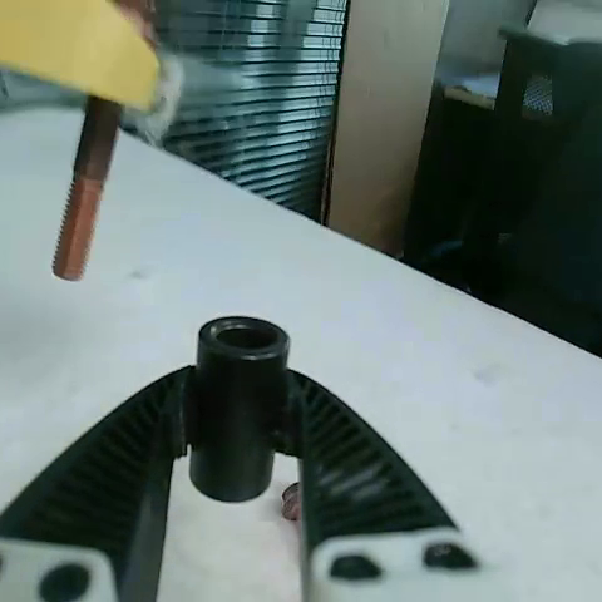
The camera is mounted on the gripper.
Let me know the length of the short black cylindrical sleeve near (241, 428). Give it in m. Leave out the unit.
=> 0.042
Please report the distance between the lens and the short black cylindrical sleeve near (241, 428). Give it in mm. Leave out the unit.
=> 123
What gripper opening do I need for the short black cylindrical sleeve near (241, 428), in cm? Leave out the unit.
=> 2.0
